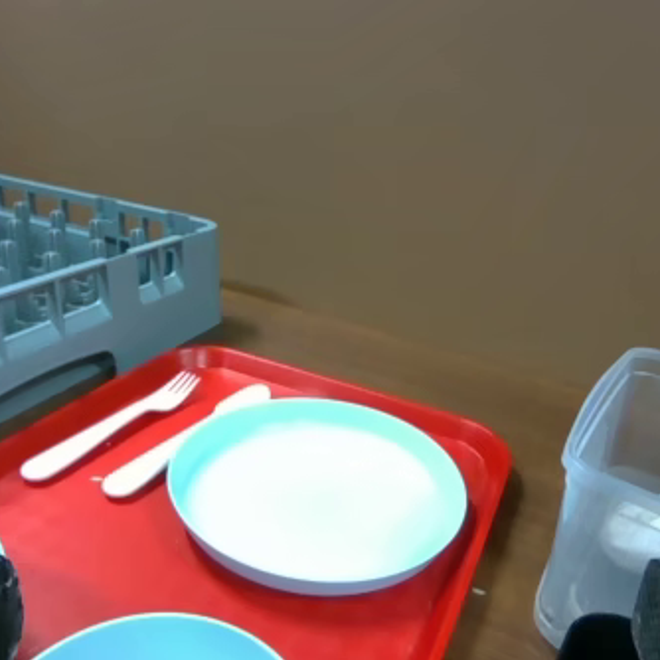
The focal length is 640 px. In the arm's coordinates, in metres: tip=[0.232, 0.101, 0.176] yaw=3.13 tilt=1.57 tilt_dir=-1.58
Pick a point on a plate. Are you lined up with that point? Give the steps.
Plate: pixel (319, 491)
Going straight down, the gripper lands: below the image
Offset right in the image ≈ 0.010 m
Offset up in the image ≈ 0.268 m
Image right, in the arm's axes = (cos(yaw), sin(yaw)) = (cos(3.13), sin(3.13)) = (-1.000, 0.012)
Image up, in the arm's axes = (-sin(yaw), cos(yaw)) = (-0.012, -1.000)
Move = offset right × image right + offset up × image up = 0.010 × (-1.000, 0.012) + 0.268 × (-0.012, -1.000) = (-0.013, -0.268) m
Target = tip + move = (0.232, 0.101) + (-0.013, -0.268) = (0.219, -0.167) m
Distance to move = √((-0.013)² + (-0.268)²) = 0.268 m
Lined up (within 0.02 m)? 0.268 ≥ 0.02, so no
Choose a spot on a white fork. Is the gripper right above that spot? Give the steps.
White fork: pixel (42, 467)
Going straight down, the gripper lands: below the image
Offset right in the image ≈ -0.166 m
Offset up in the image ≈ 0.265 m
Image right, in the arm's axes = (cos(yaw), sin(yaw)) = (cos(3.13), sin(3.13)) = (-1.000, 0.012)
Image up, in the arm's axes = (-sin(yaw), cos(yaw)) = (-0.012, -1.000)
Move = offset right × image right + offset up × image up = -0.166 × (-1.000, 0.012) + 0.265 × (-0.012, -1.000) = (0.163, -0.267) m
Target = tip + move = (0.232, 0.101) + (0.163, -0.267) = (0.395, -0.166) m
Distance to move = √(0.163² + (-0.267)²) = 0.313 m
Lined up (within 0.02 m)? 0.313 ≥ 0.02, so no
